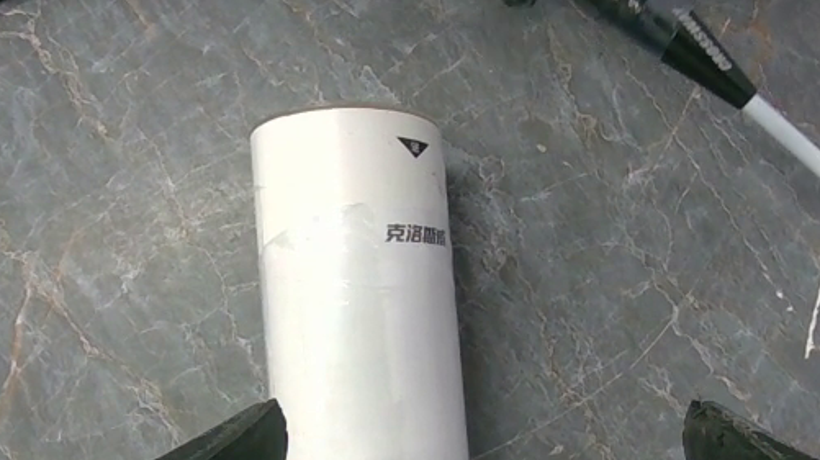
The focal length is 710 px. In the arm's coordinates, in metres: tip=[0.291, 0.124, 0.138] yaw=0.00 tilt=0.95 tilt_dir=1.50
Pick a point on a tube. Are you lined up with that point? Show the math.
Tube: pixel (367, 432)
Going straight down, the gripper lands at: (462, 402)
Offset right in the picture ≈ -0.031 m
Offset up in the picture ≈ -0.009 m
Picture right, in the arm's axes = (cos(yaw), sin(yaw)) = (cos(0.00), sin(0.00)) = (1.000, 0.000)
Picture up, in the arm's axes = (-sin(yaw), cos(yaw)) = (0.000, 1.000)
Move = offset right × picture right + offset up × picture up = -0.031 × (1.000, 0.000) + (-0.009) × (0.000, 1.000) = (-0.031, -0.009) m
Goal = tip + move = (0.291, 0.124) + (-0.031, -0.009) = (0.260, 0.115) m
Distance to move = √((-0.031)² + (-0.009)²) = 0.032 m
Lined up (within 0.02 m)? 0.032 ≥ 0.02, so no
